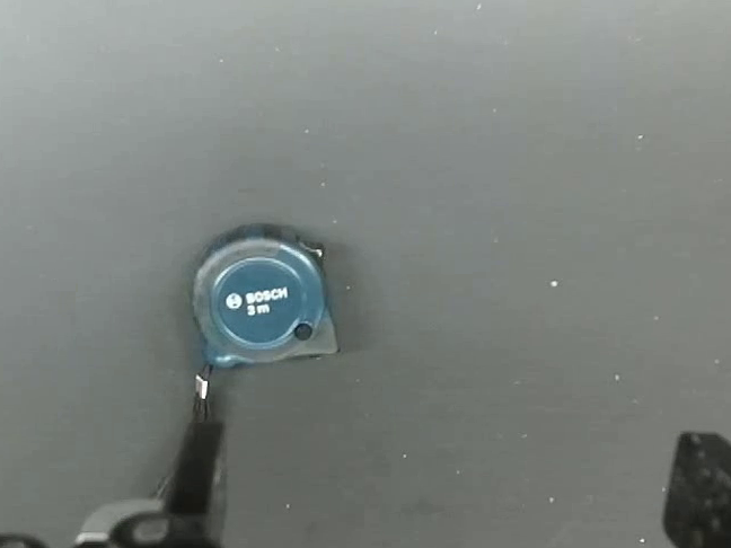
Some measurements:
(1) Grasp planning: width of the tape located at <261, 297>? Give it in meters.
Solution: The physical width of the tape located at <261, 297> comes out to 0.059 metres.
